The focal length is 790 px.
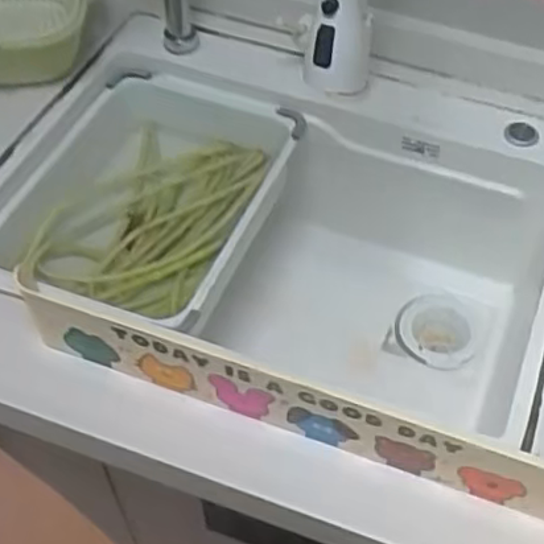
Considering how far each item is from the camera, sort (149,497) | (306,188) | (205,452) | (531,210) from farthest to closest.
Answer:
1. (306,188)
2. (531,210)
3. (149,497)
4. (205,452)

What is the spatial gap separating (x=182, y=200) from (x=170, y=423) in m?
0.340

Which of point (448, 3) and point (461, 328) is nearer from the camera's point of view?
point (448, 3)

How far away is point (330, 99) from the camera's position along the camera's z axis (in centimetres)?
90.5

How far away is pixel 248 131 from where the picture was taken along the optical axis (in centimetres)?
95.6

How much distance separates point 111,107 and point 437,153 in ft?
1.279

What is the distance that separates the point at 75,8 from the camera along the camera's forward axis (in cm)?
90.1

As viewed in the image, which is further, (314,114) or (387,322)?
(387,322)

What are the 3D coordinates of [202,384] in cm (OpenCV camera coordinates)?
(-5.6, 9.2, 64.9)

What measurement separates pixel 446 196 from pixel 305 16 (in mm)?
260

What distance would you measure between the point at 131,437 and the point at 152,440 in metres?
0.017

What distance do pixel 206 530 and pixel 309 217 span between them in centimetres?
42.3

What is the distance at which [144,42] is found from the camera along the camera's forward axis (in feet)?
3.185

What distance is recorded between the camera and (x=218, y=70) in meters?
0.950

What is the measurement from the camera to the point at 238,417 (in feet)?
2.183

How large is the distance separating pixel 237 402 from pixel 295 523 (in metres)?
0.108

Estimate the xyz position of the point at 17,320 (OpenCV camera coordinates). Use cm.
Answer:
(-22.6, 4.4, 72.6)

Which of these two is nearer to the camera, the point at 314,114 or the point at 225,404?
the point at 225,404

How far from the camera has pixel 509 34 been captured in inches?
33.96

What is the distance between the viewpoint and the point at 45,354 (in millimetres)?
706

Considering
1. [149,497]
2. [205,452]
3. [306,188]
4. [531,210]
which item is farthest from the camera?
[306,188]

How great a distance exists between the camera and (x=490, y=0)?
856 millimetres

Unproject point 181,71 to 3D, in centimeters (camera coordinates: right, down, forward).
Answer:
(-10.5, -23.4, 95.9)
